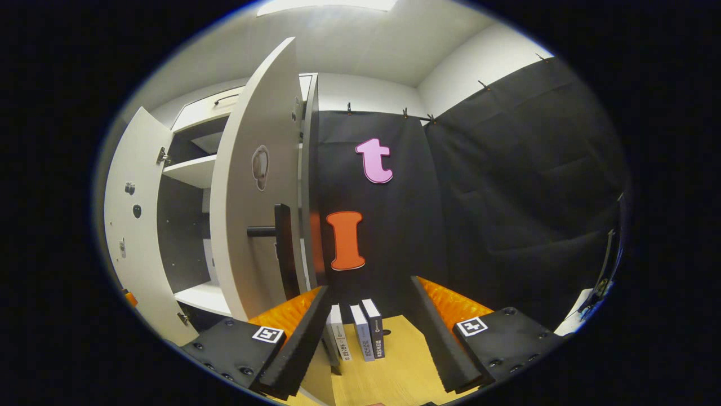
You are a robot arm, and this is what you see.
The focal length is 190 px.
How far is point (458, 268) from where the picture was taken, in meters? Close to 0.84 meters.
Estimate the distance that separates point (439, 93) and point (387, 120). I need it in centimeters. approx 88 centimeters
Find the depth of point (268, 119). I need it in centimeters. I'd estimate 18 centimeters.
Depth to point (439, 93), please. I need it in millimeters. Around 1283 millimeters.
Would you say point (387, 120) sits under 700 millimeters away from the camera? No
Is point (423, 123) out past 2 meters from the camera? No
